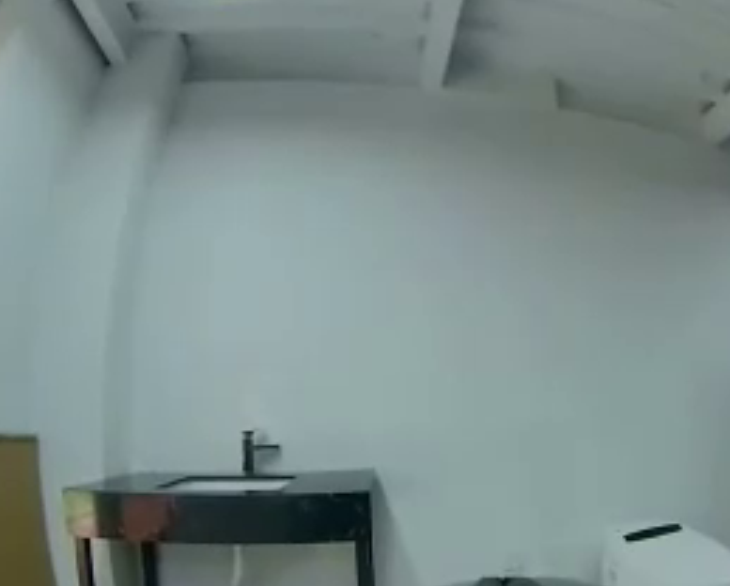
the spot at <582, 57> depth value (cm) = 205
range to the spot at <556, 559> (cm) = 154
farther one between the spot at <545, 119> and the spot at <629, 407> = spot at <545, 119>
